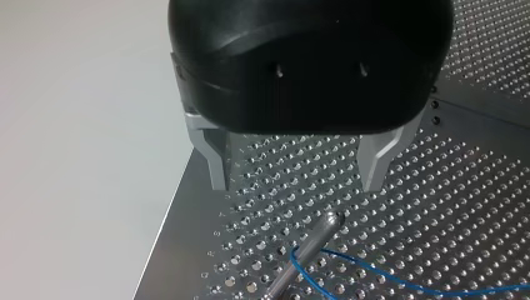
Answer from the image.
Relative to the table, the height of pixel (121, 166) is zero millimetres.
